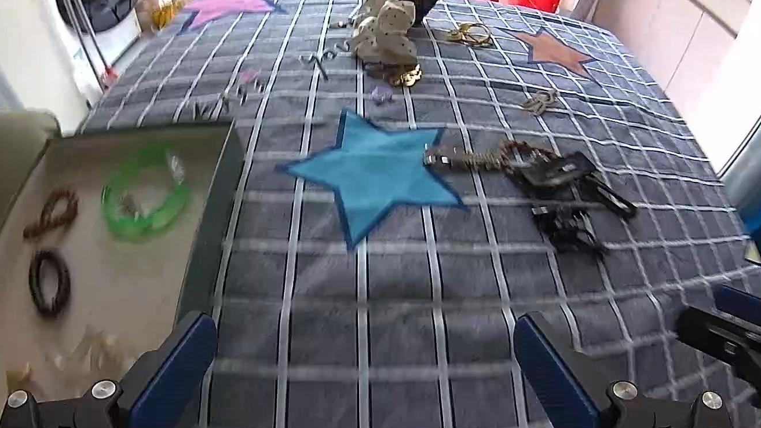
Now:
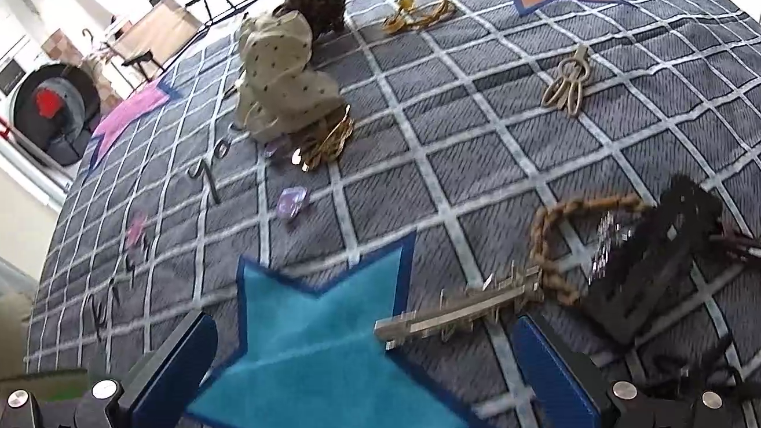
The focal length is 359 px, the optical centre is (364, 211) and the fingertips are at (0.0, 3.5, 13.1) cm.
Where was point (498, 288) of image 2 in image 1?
[481, 157]
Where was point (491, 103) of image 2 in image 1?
[495, 94]
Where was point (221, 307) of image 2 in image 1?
[326, 125]
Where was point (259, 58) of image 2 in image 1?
[387, 16]
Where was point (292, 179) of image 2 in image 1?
[380, 85]
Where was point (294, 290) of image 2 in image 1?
[376, 129]
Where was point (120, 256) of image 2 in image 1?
[230, 84]
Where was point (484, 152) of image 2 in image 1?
[486, 111]
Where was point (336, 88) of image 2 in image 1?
[415, 53]
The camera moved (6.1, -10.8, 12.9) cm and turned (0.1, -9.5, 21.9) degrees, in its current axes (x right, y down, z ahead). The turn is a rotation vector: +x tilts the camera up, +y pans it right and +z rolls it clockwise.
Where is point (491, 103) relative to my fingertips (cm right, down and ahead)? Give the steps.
Match in image 1: (495, 94)
Lens distortion: too large to triangulate
Depth by eye ~ 17.5 cm
Right of the camera ~ 6.7 cm
Down from the camera ~ -5.7 cm
Offset = (right, down, depth) - fingertips = (6.7, -5.7, 17.5) - (0.0, 3.5, 13.1) = (6.7, -9.2, 4.4) cm
Would closing now pinch that exact spot? no
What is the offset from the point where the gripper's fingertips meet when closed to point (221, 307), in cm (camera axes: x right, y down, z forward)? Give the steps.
Match in image 1: (326, 125)
Lens distortion: small
With the camera's turn undone = (326, 125) rotated by (-0.1, 9.5, -21.9) degrees = (355, 136)
Parallax in y = 136 - 307 = -171 px
Pixels from centre = 136 - 211 = -75 px
Depth = (focal length * move down - pixels from centre * move ahead) / parallax = (359 * (-10.8) - (-75) * 12.9) / (-171) = (-3877.2 - (-967.5)) / (-171) = -2909.7 / (-171) = 17.0 cm
Right of the camera ~ -7.4 cm
Down from the camera ~ 5.0 cm
Offset = (right, down, depth) - fingertips = (-7.4, 5.0, 17.0) - (0.0, 3.5, 13.1) = (-7.4, 1.5, 3.9) cm
Would closing now pinch that exact spot? no
